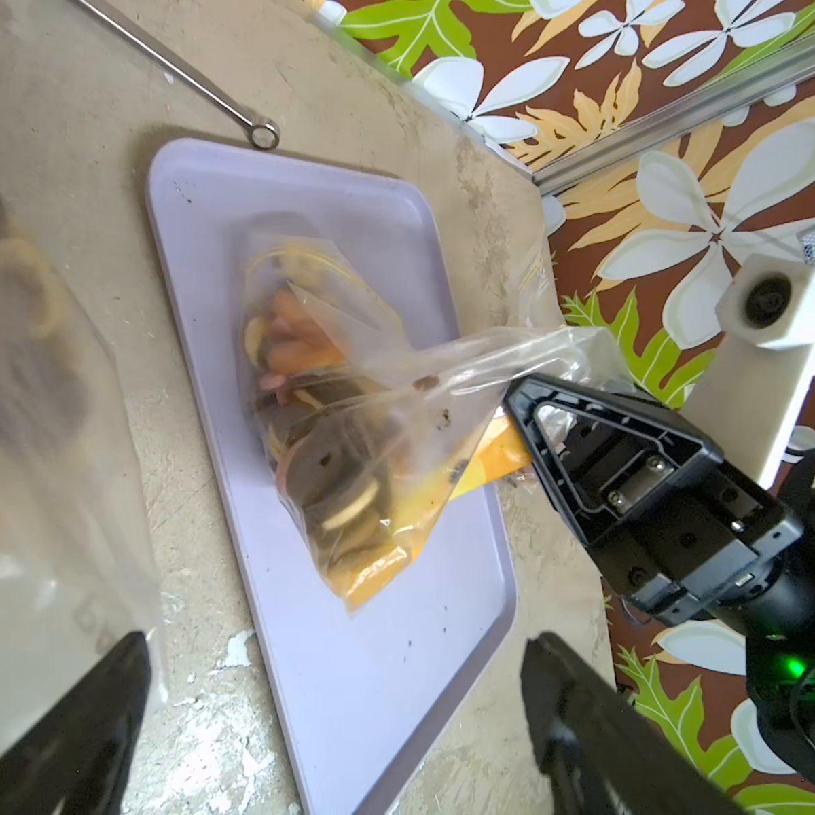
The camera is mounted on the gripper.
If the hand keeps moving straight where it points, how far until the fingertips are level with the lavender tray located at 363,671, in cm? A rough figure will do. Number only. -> 13
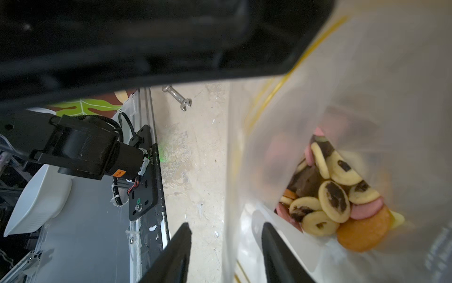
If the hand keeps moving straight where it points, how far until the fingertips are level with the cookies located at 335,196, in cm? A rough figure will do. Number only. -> 3
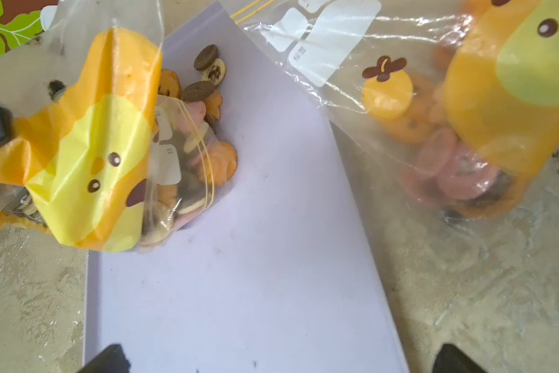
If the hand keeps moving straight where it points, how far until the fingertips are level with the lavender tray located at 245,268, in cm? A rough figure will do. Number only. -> 13
